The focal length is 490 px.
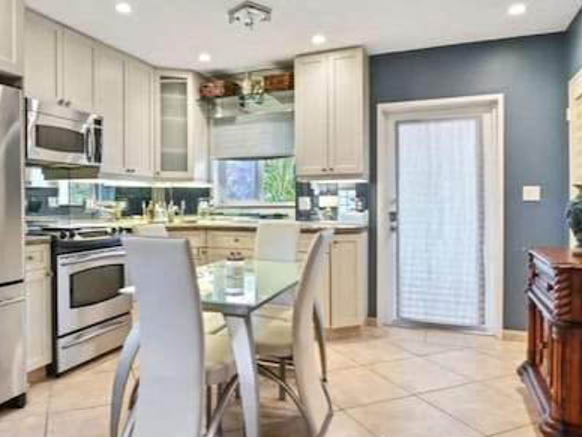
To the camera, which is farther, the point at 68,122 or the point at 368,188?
the point at 368,188

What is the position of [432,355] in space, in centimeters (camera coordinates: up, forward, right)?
(-99, 376, 101)

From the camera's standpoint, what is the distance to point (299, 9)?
326 centimetres

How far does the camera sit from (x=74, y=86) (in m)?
3.43

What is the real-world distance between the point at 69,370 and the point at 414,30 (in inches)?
136

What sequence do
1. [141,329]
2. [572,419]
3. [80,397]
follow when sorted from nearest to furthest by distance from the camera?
1. [141,329]
2. [572,419]
3. [80,397]

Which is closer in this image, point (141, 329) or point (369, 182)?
point (141, 329)

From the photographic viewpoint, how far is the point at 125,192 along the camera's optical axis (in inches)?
181

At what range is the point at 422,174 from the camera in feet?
14.5

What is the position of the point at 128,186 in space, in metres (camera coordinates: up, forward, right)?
(0.31, 4.64, -1.59)

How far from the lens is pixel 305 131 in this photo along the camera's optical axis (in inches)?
170

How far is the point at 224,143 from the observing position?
16.1 ft

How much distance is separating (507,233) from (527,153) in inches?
25.3

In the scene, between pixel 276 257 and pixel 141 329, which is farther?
pixel 276 257

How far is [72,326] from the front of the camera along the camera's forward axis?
10.2 ft

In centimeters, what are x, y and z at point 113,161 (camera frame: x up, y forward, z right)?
(47, 390, -147)

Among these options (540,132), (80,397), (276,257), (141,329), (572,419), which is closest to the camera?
(141,329)

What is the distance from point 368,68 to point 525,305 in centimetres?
232

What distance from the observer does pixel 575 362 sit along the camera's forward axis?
2.27 meters

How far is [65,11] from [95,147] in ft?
3.14

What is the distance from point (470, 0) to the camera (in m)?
3.27

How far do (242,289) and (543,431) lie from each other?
4.85 feet

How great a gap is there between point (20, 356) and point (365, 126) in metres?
3.08
